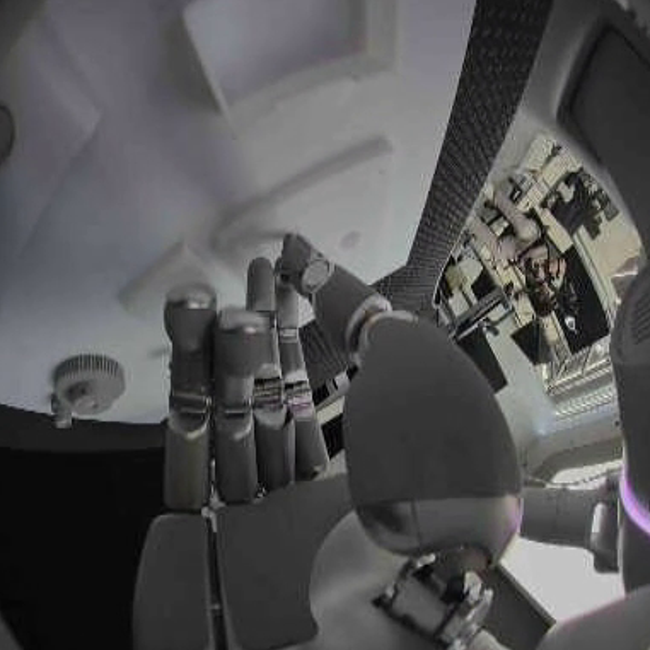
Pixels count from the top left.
point (519, 401) distance to camera: 270.4 cm
camera-to-point (142, 197) distance: 7.6 cm
point (526, 357) camera distance: 267.4 cm
point (249, 183)/point (461, 188) closer to camera: point (249, 183)
